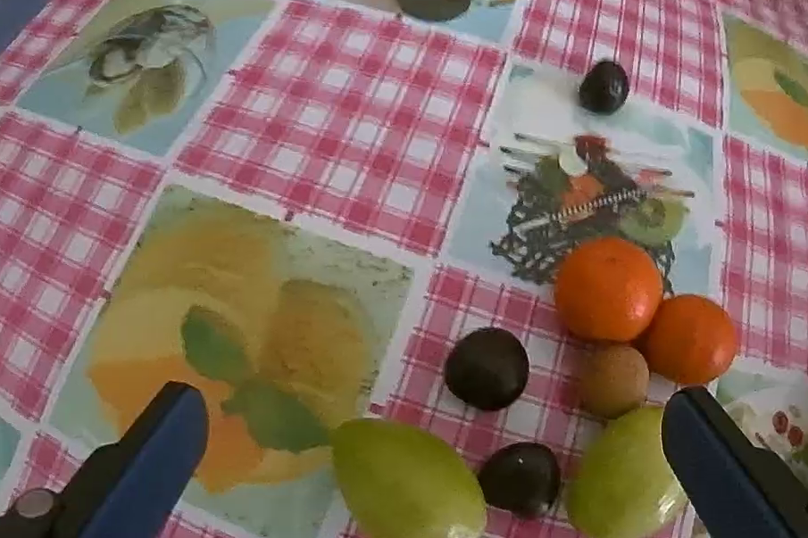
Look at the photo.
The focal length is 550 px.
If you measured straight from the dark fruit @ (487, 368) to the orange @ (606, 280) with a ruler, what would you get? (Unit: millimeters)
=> 51 mm
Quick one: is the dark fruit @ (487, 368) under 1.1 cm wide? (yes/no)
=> no
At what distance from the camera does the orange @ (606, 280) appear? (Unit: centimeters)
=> 18.3 cm
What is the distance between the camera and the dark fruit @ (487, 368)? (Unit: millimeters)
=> 174 mm
